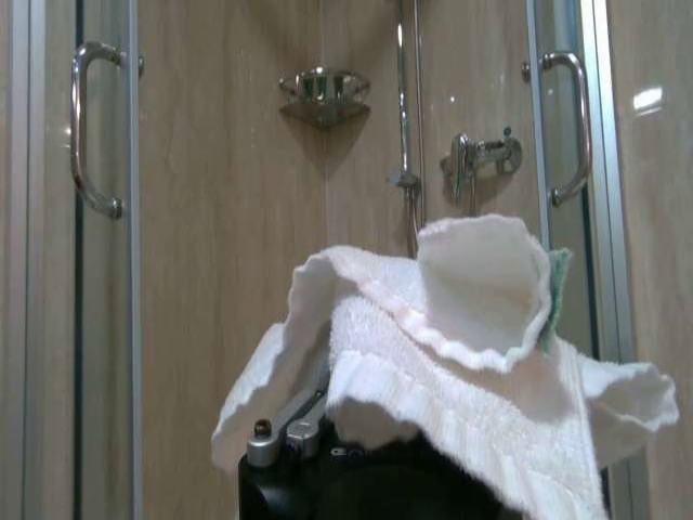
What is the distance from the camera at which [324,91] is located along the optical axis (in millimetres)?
822

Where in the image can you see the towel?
(455,337)

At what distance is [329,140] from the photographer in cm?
90.6
